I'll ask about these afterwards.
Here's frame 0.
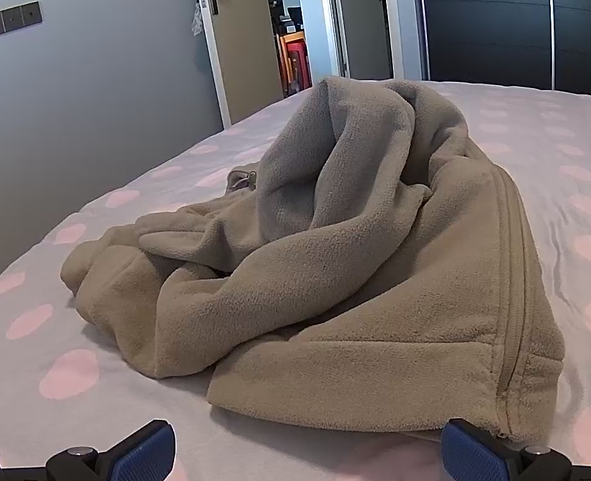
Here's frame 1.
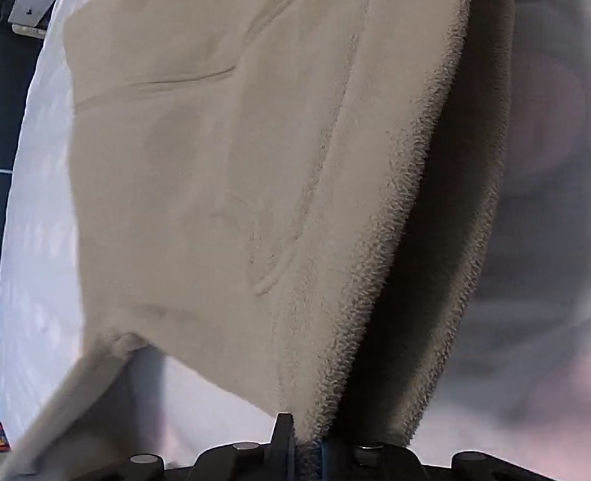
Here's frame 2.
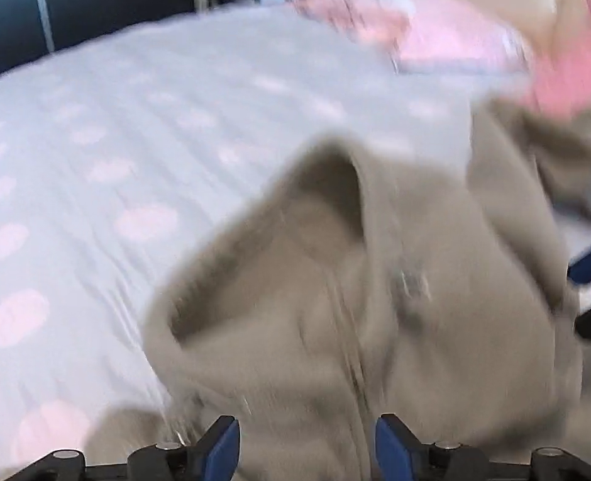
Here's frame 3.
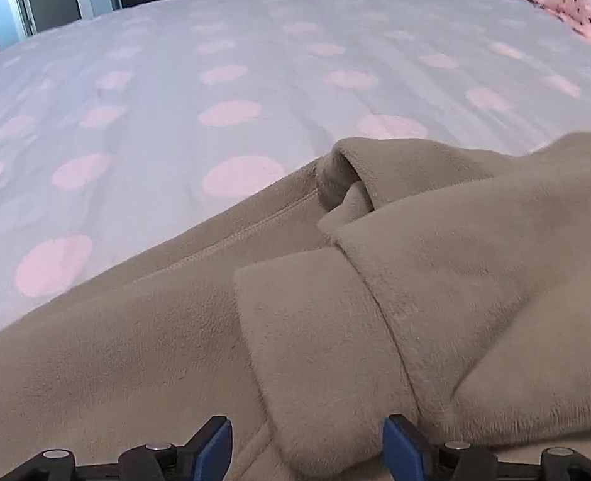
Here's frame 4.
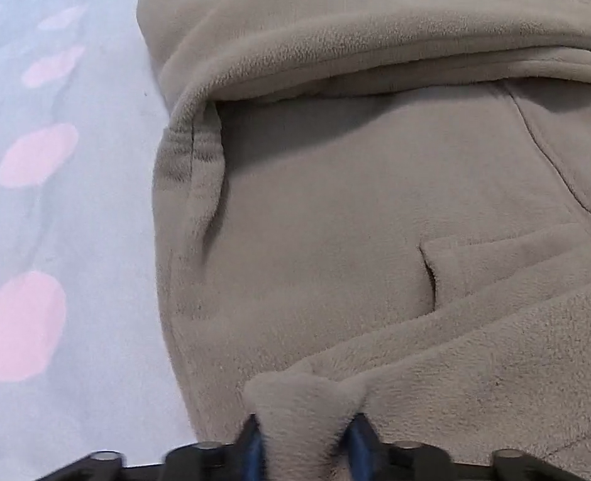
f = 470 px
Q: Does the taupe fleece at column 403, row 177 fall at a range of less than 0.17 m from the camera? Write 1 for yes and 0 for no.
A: 0
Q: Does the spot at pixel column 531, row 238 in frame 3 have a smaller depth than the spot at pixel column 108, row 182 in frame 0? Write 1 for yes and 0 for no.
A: 1
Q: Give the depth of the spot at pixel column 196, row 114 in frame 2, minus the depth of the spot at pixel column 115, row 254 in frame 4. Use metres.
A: 0.45
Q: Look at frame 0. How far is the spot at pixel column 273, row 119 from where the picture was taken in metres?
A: 1.32
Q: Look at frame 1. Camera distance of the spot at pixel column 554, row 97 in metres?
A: 0.21
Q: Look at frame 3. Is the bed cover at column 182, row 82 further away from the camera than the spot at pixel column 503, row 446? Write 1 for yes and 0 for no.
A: 1
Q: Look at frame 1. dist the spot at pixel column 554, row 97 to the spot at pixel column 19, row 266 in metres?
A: 1.25
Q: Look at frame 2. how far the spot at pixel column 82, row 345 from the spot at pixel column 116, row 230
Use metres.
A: 0.16
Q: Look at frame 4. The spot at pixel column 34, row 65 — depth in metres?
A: 0.43
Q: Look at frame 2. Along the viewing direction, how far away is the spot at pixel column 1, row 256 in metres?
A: 0.45
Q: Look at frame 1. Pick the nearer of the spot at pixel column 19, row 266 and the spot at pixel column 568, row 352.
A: spot at pixel column 568, row 352
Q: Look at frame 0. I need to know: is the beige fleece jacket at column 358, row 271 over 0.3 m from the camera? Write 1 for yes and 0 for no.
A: 1
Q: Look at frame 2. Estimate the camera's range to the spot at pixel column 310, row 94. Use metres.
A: 0.76
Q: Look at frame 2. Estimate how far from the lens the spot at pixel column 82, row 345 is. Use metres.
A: 0.36
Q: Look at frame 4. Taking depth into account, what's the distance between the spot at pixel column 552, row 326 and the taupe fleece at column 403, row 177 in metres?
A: 0.13
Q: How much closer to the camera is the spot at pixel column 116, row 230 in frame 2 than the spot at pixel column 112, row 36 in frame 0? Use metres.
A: 1.21
